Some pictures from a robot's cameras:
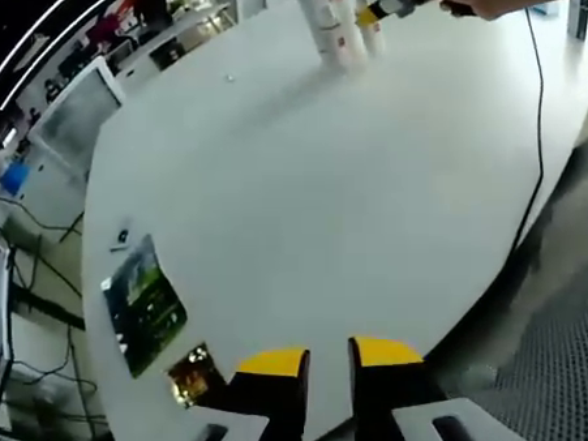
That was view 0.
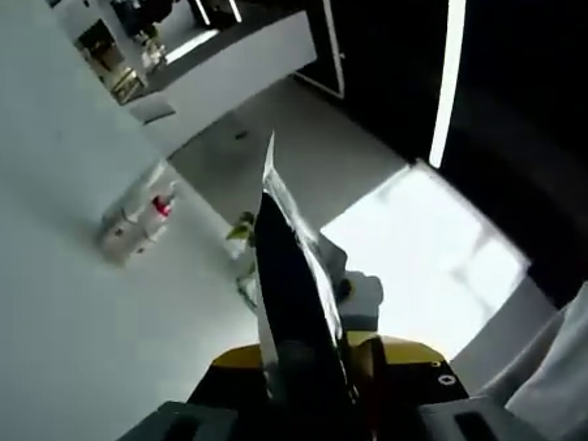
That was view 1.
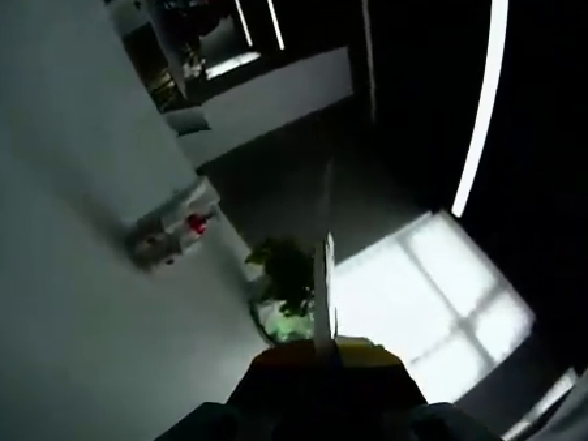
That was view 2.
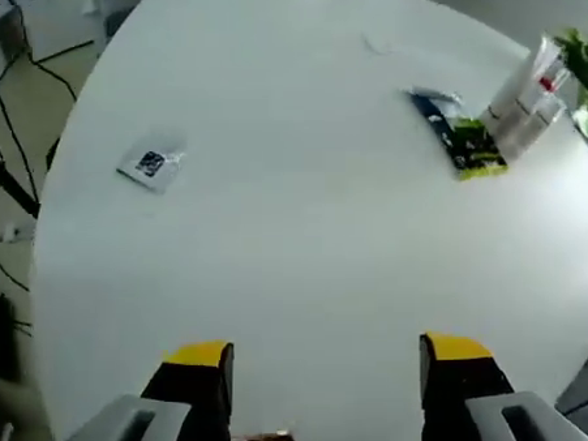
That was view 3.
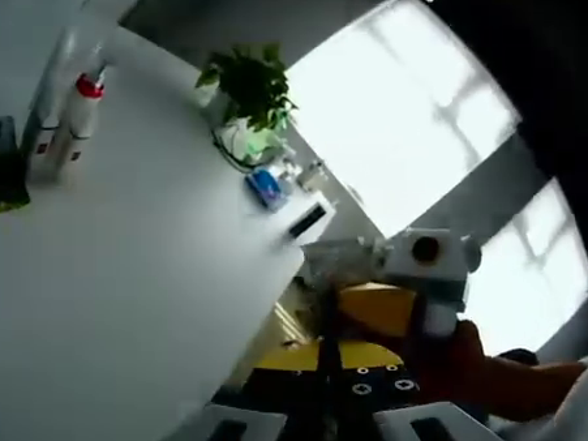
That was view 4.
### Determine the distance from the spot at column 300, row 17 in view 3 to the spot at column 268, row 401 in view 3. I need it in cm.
About 53.9 cm

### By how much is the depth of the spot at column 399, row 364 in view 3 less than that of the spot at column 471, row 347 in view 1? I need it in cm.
175.1 cm

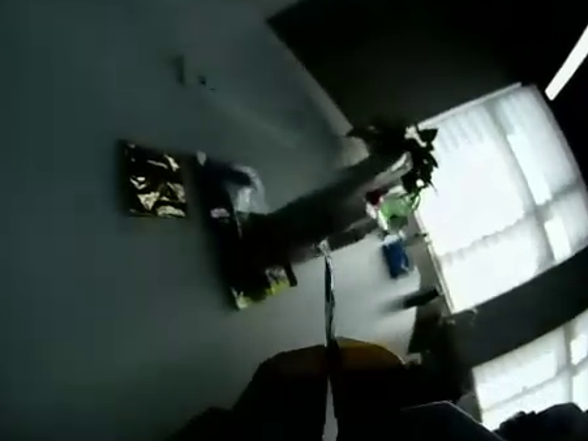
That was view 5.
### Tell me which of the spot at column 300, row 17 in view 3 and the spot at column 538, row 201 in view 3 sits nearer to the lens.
The spot at column 538, row 201 in view 3

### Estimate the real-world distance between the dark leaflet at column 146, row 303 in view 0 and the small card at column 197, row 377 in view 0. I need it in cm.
About 11.5 cm

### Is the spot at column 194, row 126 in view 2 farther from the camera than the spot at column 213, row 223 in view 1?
Yes

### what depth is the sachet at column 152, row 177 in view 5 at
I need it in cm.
About 20.3 cm

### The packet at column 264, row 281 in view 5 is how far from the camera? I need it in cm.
About 28.0 cm

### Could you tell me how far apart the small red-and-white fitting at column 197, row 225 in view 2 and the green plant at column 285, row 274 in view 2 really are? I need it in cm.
About 70.4 cm

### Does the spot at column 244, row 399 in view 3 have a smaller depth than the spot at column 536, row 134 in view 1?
Yes

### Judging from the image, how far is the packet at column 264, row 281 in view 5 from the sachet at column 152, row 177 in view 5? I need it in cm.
About 14.9 cm

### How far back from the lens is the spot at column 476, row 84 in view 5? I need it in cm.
About 201.7 cm

